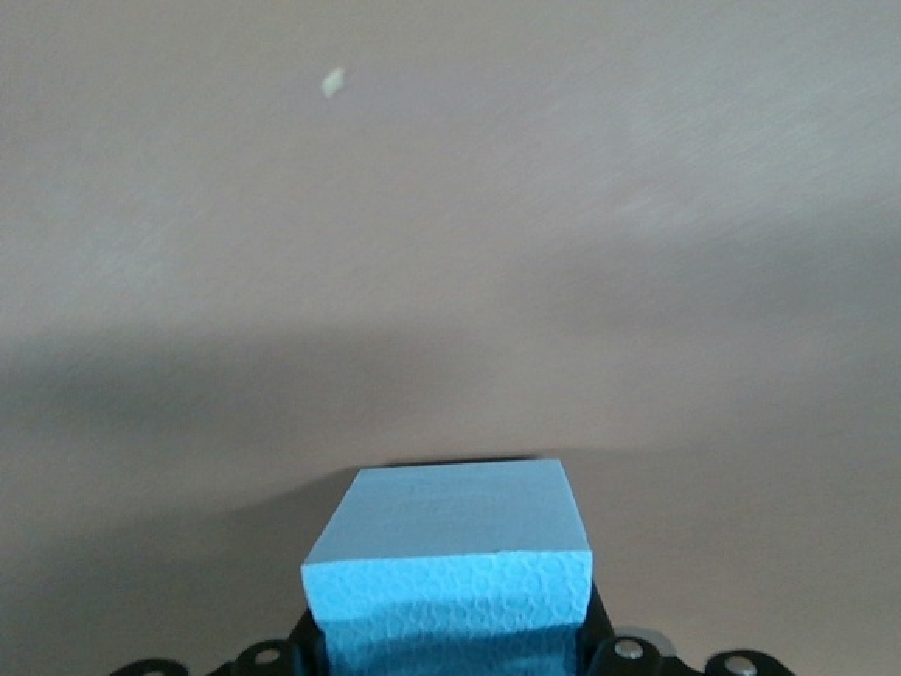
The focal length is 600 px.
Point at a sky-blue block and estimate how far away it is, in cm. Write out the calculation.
Pixel: (446, 574)
Endpoints: (309, 602), (586, 602)
Apparent size = 586 − 309 = 277 px
Actual size ≈ 5.8 cm
Distance = focal length × actual size ÷ apparent size = 600 × 5.8 ÷ 277 = 12.6 cm
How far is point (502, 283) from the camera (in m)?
0.18
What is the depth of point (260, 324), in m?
0.18
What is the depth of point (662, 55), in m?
0.17
